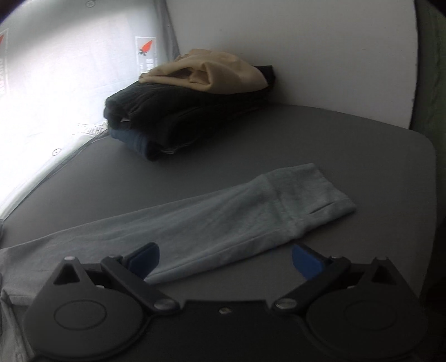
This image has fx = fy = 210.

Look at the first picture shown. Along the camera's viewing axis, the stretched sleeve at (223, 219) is 209 mm out.
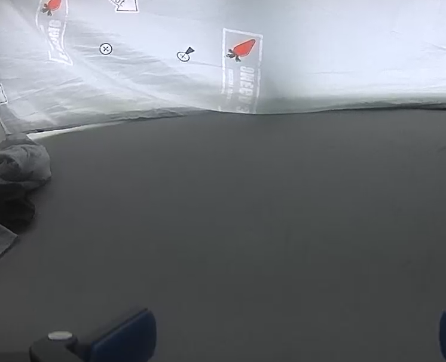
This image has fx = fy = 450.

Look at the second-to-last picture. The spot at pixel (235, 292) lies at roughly 155 mm from the camera.
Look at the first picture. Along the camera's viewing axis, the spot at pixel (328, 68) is 340 mm out.
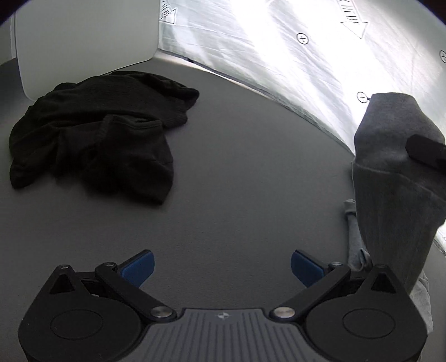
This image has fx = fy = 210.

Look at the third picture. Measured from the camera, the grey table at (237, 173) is 286 mm away.
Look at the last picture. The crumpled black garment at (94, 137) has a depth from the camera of 187 mm.
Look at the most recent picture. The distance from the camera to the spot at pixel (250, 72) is 450 mm.
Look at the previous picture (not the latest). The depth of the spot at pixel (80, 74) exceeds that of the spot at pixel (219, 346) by 542 mm.
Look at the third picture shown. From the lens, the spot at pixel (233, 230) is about 231 mm away.
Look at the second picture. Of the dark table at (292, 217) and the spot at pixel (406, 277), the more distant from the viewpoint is the dark table at (292, 217).
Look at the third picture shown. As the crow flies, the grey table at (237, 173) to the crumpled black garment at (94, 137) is 189 mm.
